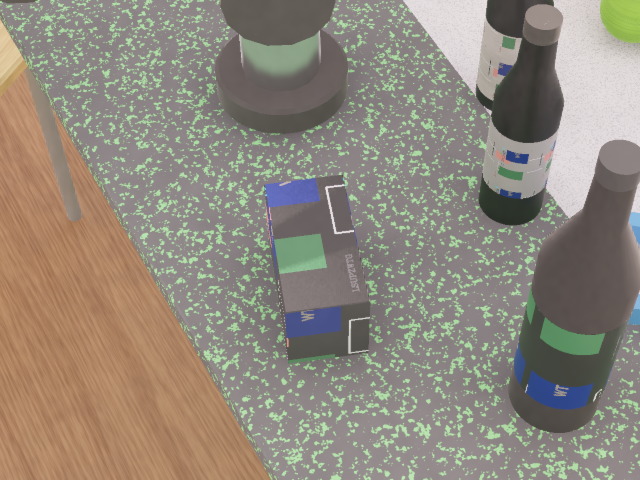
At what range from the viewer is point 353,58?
1231 millimetres

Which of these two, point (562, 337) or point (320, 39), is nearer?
point (562, 337)

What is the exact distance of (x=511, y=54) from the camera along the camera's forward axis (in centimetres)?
111.4

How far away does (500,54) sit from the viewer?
1.12m

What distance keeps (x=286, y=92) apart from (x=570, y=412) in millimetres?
427

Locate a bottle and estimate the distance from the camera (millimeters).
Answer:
(580, 301), 815 millimeters

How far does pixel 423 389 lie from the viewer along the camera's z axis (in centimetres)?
99.0

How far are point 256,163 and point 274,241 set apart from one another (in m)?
0.18

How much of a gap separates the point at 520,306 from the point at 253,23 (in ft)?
1.15

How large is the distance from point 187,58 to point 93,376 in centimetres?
96.4

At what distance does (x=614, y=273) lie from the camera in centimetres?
80.3

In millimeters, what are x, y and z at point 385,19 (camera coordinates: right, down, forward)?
(71, -239, 1267)

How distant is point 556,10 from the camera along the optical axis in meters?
0.93

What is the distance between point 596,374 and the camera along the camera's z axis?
2.935 ft

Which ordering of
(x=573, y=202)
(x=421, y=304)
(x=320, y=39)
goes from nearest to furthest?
(x=421, y=304) < (x=573, y=202) < (x=320, y=39)

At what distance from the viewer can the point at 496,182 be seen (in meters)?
1.06

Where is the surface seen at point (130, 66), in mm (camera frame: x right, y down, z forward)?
(-199, -182, 1228)

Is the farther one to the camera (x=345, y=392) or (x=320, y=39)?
(x=320, y=39)
